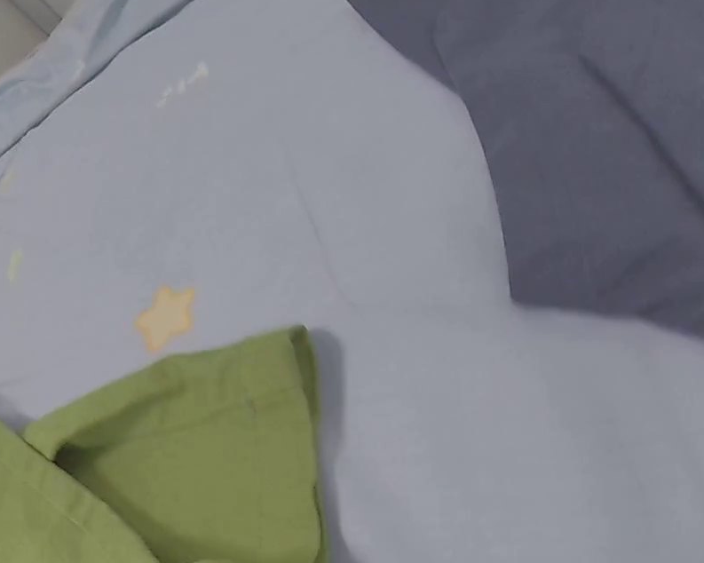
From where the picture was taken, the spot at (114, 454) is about 15.2 cm away.
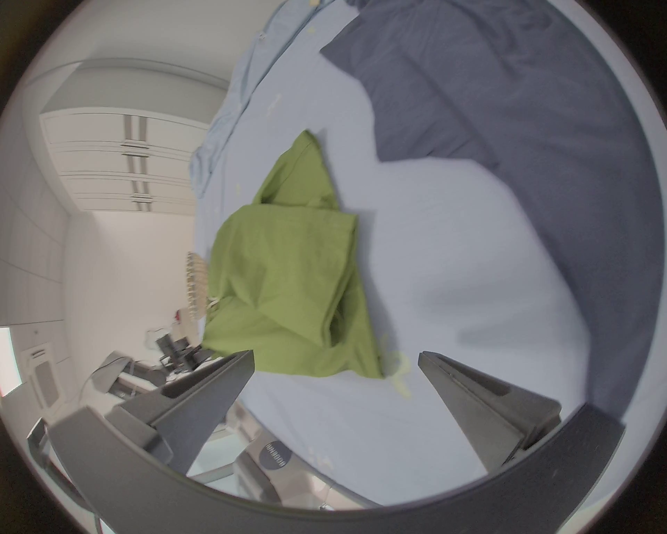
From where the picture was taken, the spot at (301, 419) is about 21.5 cm away.
